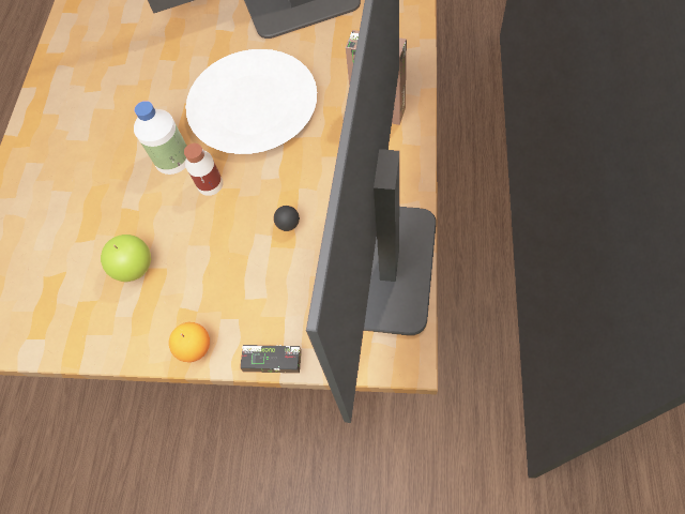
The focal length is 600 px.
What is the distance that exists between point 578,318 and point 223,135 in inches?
31.24

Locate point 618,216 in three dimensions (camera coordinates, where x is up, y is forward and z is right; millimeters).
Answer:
(68, 1017, 466)

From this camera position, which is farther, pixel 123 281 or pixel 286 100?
pixel 286 100

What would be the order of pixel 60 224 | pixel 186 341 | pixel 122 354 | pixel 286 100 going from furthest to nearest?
pixel 286 100 > pixel 60 224 > pixel 122 354 > pixel 186 341

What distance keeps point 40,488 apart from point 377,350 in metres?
1.395

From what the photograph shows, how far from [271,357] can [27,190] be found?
572mm

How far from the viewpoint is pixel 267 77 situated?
1.153 meters

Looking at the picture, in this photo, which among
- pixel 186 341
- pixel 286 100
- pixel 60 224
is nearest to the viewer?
pixel 186 341

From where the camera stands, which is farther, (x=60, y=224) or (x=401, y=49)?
(x=60, y=224)

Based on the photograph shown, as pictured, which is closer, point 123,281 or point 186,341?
point 186,341

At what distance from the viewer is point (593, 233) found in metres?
1.147

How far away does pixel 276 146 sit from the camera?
106.4 cm

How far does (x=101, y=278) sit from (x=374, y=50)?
639mm

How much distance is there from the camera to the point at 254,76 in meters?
1.157

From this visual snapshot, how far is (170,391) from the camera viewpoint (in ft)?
6.142

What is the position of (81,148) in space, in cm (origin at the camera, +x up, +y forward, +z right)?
(20.2, 112.1, -48.5)

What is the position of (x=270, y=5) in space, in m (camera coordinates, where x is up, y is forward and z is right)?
(0.512, 1.229, -0.147)

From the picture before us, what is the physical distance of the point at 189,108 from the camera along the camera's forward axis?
111.9cm

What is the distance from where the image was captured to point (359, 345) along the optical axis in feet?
2.378

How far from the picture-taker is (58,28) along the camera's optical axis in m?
1.265

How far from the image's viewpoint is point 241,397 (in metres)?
1.845

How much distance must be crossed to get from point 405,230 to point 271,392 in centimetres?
103.0

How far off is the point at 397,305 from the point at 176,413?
116.4 centimetres
